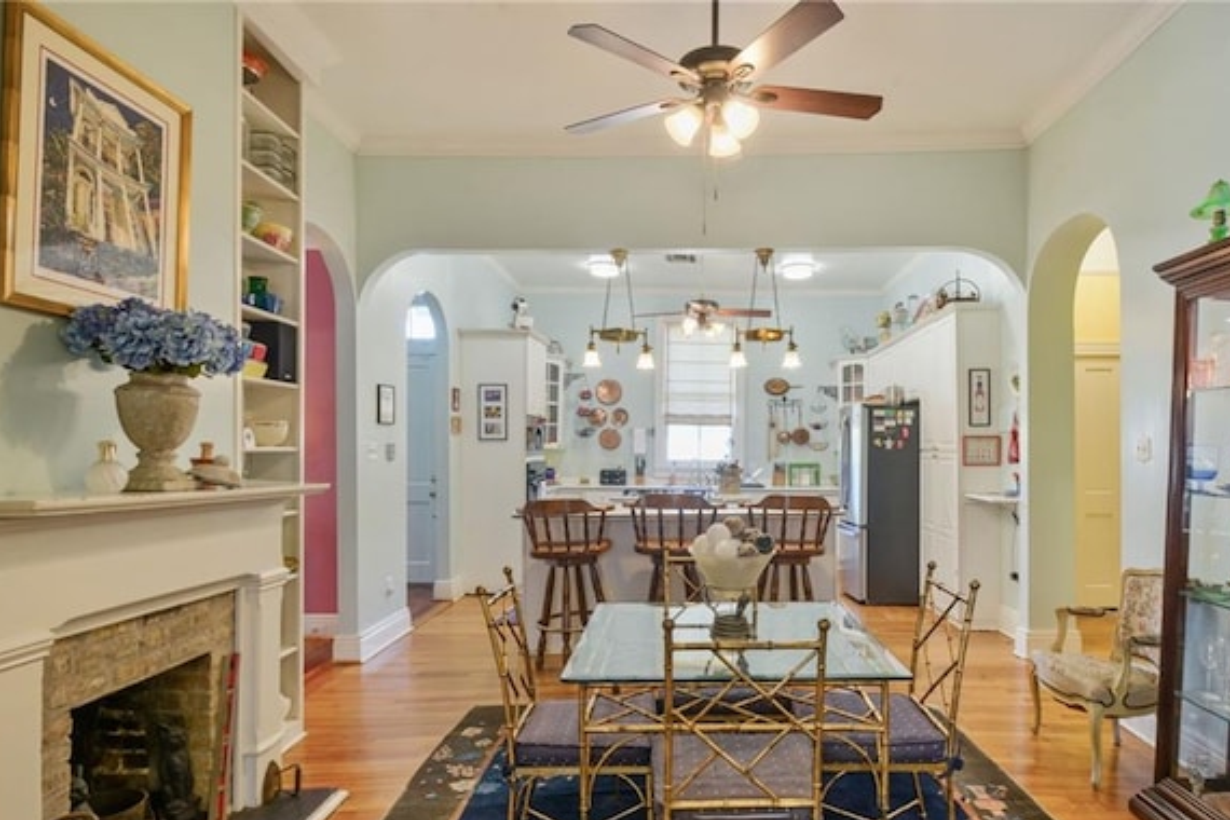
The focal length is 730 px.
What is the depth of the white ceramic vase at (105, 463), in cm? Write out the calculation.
Endpoints: (107, 439), (107, 495)
Actual span ≈ 15.7 cm
Span in pixels = 495 − 439 = 56 px
Distance from the camera = focal length × actual span ÷ span in pixels = 730 × 15.7 ÷ 56 = 204.7 cm
